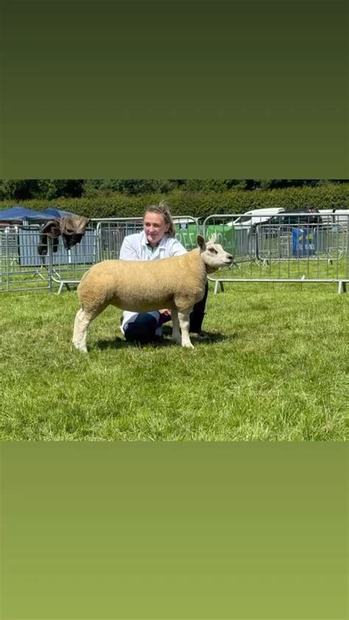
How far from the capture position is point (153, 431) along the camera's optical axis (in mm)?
3510

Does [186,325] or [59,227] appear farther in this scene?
[59,227]

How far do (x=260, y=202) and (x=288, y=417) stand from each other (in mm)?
31972

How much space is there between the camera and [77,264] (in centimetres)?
1603

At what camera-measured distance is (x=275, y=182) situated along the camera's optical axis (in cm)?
3566

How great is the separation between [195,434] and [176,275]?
2.72 m

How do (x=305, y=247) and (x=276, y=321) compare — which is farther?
(x=305, y=247)

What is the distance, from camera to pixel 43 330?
7.27m

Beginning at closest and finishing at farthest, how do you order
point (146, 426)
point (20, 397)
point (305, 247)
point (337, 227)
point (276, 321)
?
point (146, 426) → point (20, 397) → point (276, 321) → point (337, 227) → point (305, 247)

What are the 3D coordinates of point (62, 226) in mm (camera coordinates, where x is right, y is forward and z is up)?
(-2539, 13797, 1902)

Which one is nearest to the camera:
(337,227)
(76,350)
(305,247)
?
(76,350)

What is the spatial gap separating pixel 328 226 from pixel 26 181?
68.3ft

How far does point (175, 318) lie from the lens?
6242 mm

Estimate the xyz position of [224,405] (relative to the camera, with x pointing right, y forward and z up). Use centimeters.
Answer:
(32, 396, -62)

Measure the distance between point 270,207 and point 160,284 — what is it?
2986 centimetres

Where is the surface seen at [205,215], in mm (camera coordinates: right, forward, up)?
(1767, 35062, 5473)

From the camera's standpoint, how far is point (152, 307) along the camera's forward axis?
5.97 m

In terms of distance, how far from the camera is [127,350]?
234 inches

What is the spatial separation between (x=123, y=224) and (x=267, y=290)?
6124 millimetres

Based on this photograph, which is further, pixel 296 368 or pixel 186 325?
pixel 186 325

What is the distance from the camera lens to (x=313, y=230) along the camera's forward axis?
16.0 meters

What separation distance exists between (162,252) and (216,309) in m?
2.80

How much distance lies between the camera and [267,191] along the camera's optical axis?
35469mm
